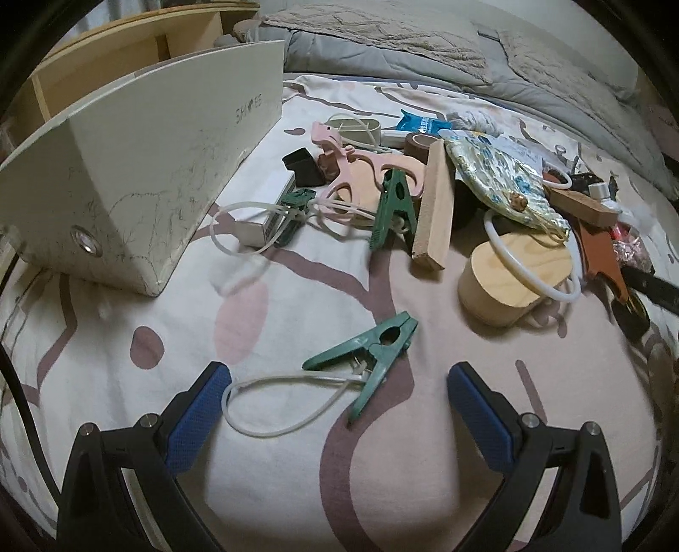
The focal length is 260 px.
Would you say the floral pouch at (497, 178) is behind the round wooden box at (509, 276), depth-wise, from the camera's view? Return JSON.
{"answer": true}
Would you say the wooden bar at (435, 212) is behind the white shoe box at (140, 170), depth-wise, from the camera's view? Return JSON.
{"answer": true}
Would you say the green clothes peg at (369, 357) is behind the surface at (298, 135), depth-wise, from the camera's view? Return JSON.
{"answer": false}
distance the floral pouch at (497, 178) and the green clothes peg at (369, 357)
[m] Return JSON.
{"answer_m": 0.146}
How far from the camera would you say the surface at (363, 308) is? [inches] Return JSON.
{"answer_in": 4.9}
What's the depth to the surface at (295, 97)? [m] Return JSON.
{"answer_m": 0.319}
